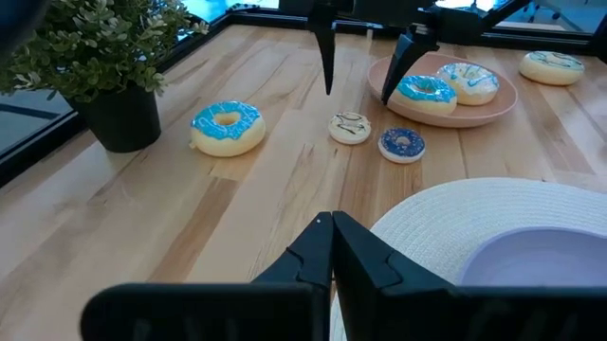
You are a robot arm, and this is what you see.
Could a parallel gripper set to 40 millimeters close around the tiny white donut seen at (472, 80)?
A) No B) Yes
A
Can I get the width of the tiny blue-iced donut seen at (401, 143)?
A) 226 millimeters B) 47 millimeters C) 103 millimeters
B
The tiny white donut seen at (472, 80) to the blue donut seen at (215, 131), how far?
A) 509 millimeters B) 327 millimeters
B
Which is at less depth: the blue donut seen at (215, 131) or the tiny white donut seen at (472, 80)?
A) the tiny white donut B) the blue donut
B
